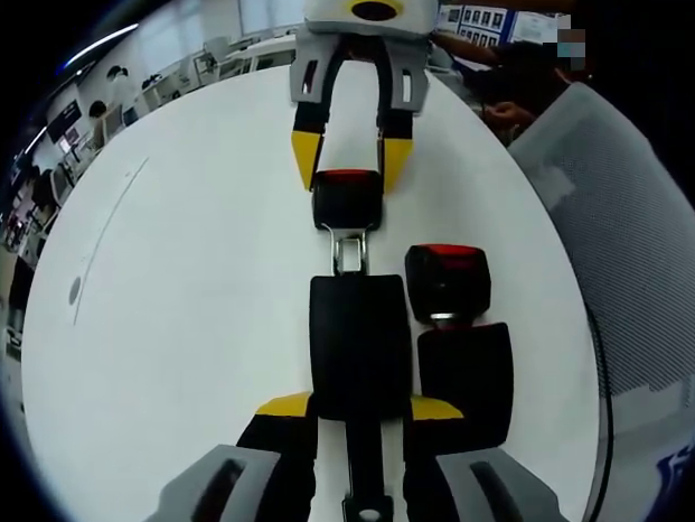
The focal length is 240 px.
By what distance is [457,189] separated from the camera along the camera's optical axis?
206 millimetres

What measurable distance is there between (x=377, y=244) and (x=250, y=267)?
9.5cm

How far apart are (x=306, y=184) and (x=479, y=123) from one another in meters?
0.315

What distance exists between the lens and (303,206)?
191mm

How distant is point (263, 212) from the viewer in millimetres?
189

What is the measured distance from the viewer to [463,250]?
137 mm

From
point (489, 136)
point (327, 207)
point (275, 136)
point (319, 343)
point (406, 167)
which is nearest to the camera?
point (319, 343)

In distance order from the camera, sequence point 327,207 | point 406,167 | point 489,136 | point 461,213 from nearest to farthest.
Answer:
point 327,207
point 461,213
point 406,167
point 489,136

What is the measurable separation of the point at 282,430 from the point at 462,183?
0.807 ft

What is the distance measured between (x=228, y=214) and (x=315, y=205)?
8.3 centimetres

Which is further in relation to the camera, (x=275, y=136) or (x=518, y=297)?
(x=275, y=136)

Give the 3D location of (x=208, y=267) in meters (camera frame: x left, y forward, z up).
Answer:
(0.108, 0.163, -0.003)

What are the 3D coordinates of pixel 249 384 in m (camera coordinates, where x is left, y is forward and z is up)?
(0.062, 0.123, -0.075)

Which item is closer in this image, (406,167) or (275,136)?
(406,167)

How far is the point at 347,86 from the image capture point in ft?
1.118

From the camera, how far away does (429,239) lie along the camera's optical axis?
0.578ft

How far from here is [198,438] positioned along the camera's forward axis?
10.1 centimetres

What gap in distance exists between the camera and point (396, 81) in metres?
0.133

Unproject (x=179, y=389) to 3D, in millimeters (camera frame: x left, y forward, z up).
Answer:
(119, 117, -86)

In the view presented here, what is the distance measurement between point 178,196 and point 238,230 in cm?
11.1

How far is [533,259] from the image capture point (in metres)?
0.170

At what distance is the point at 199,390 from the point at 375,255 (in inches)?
6.15

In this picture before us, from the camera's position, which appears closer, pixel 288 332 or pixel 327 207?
pixel 288 332
